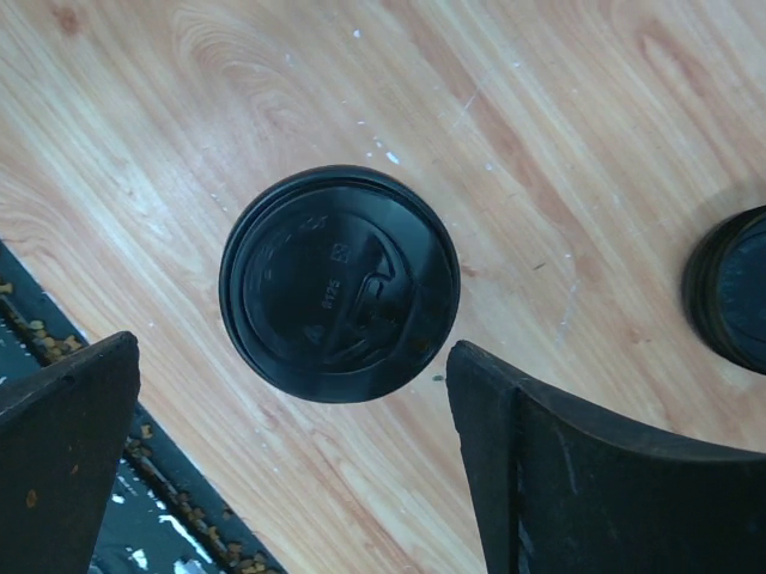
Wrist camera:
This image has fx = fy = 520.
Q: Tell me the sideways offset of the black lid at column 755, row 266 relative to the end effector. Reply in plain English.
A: Laterally, the black lid at column 755, row 266 lies away from the gripper tips by 0.236m to the right.
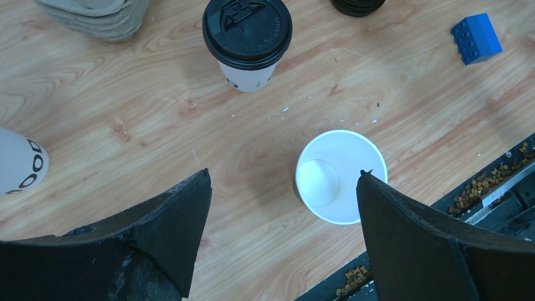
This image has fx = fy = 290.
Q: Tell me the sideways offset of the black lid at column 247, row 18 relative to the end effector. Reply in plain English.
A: Laterally, the black lid at column 247, row 18 lies away from the gripper tips by 0.038m to the left.
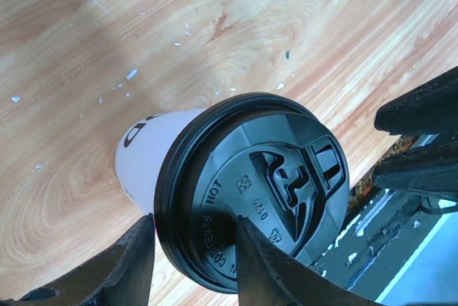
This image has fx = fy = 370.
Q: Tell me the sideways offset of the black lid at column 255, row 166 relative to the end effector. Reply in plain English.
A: Laterally, the black lid at column 255, row 166 lies away from the gripper tips by 0.024m to the right.
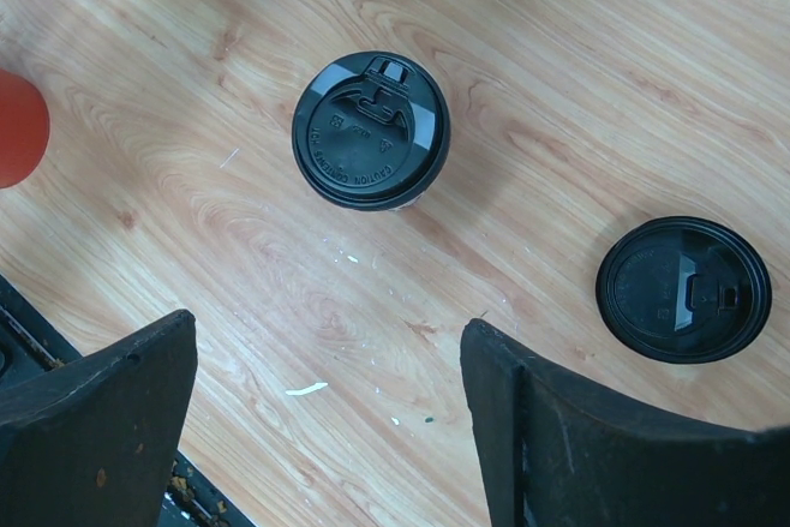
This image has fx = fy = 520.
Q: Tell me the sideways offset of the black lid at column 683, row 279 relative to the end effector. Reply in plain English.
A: Laterally, the black lid at column 683, row 279 lies away from the gripper tips by 0.219m to the right.
